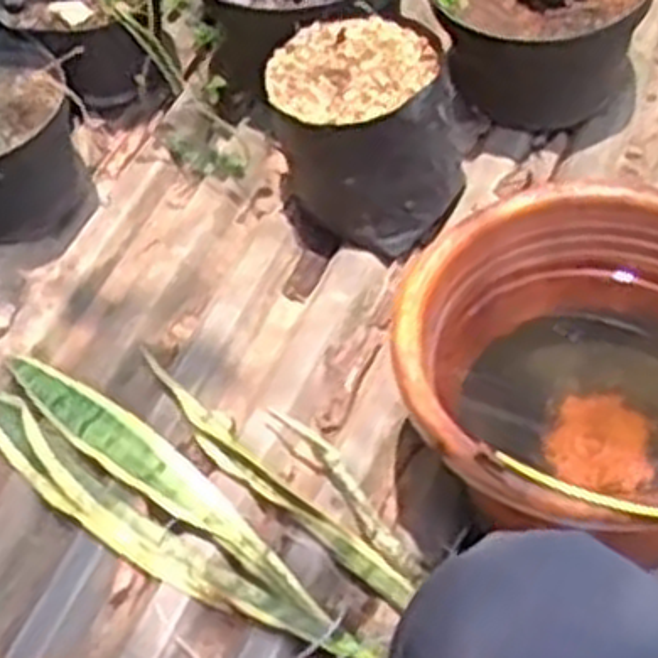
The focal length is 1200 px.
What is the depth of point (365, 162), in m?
1.003
